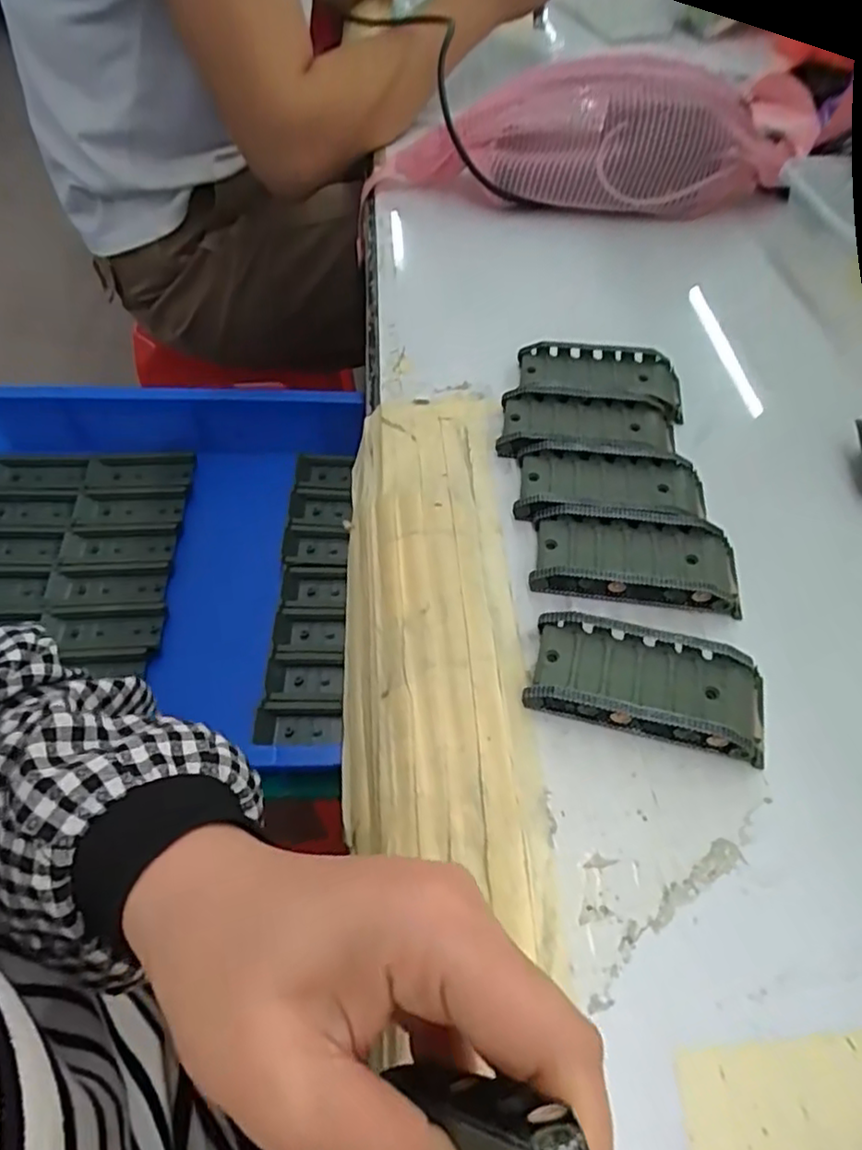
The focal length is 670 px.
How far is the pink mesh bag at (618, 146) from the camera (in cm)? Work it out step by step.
Edges: (362, 201), (818, 123)
True size ≈ 34.7 cm
Apparent size = √((818 − 362)² + (201 − 123)²) = 463 px
Depth = focal length × true size ÷ apparent size = 670 × 34.7 ÷ 463 = 50.2 cm
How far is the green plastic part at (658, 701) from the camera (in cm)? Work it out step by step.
Edges: (538, 653), (763, 713)
True size ≈ 9.8 cm
Apparent size = √((763 − 538)² + (713 − 653)²) = 233 px
Depth = focal length × true size ÷ apparent size = 670 × 9.8 ÷ 233 = 28.2 cm
